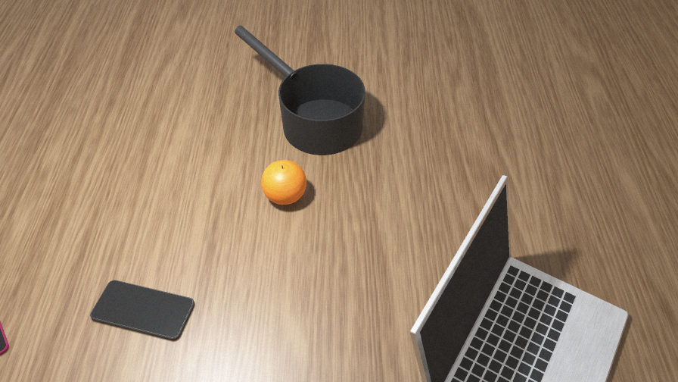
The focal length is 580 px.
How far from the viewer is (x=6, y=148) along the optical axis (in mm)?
1167

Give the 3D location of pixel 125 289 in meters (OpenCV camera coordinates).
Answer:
(-0.350, 0.161, 0.949)

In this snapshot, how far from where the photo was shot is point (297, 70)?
1.175 metres

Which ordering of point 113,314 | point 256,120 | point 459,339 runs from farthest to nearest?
1. point 256,120
2. point 113,314
3. point 459,339

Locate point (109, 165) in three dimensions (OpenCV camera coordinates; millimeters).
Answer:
(-450, -50, 1136)

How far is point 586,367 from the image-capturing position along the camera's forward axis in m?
0.859

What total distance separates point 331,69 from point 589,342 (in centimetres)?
69.5

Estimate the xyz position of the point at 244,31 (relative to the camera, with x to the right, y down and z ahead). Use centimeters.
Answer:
(-19.9, -33.3, 121.5)

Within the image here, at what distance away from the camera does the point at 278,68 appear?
1182mm

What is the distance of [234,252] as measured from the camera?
3.297ft

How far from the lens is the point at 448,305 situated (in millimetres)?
777

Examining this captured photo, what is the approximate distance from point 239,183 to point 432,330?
0.513m

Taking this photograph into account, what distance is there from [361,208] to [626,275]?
0.465 metres

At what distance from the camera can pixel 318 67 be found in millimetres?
1190

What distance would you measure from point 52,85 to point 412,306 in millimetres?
935

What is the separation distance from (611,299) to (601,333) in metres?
0.077

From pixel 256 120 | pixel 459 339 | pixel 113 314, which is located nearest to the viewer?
pixel 459 339

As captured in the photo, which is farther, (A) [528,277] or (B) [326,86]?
(B) [326,86]

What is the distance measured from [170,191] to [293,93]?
1.059 ft

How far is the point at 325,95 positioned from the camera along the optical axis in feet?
4.089

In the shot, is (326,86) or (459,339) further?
(326,86)

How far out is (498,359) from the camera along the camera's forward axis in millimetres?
867

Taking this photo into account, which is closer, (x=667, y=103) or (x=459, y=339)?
(x=459, y=339)
